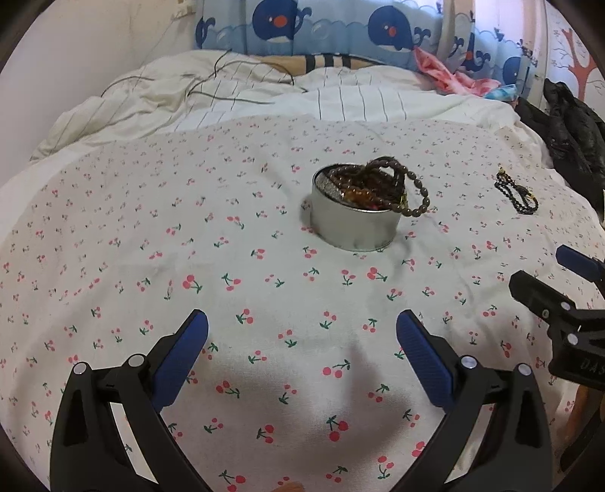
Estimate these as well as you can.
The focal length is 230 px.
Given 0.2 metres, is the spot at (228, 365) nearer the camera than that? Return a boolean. True
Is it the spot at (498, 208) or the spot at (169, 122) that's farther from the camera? It would be the spot at (169, 122).
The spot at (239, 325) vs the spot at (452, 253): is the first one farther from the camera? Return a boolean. False
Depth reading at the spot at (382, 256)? The spot at (382, 256) sits about 0.207 metres away.
